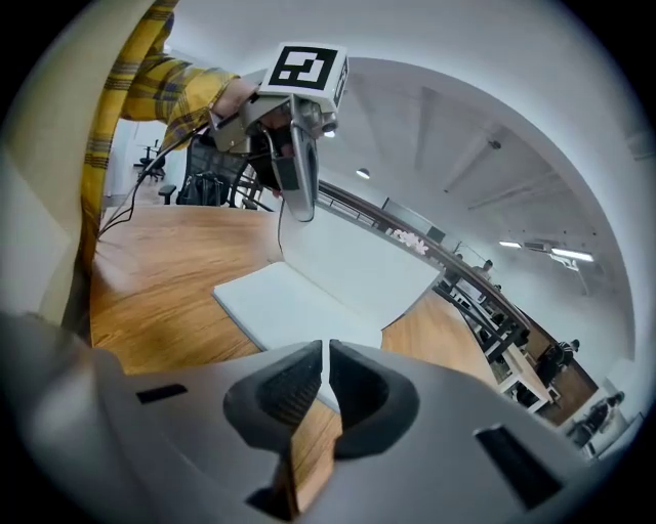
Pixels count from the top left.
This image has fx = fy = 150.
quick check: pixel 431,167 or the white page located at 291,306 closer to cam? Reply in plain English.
Depth-wise, of pixel 431,167 and the white page located at 291,306, the nearer is the white page located at 291,306.
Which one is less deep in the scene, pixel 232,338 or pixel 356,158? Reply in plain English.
Of pixel 232,338 and pixel 356,158, nearest the camera position is pixel 232,338.
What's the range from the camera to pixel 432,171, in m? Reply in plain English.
The z-distance from the camera to pixel 432,171 is 3.72 meters.
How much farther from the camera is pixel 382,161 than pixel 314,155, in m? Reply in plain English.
The extra depth of pixel 382,161 over pixel 314,155 is 4.21 meters.
